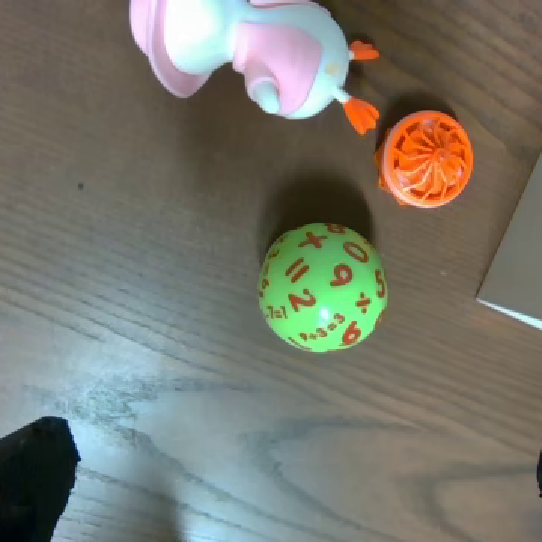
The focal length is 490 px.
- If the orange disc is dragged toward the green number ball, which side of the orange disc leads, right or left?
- Left.
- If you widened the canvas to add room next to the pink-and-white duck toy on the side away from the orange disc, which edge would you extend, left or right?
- Left.
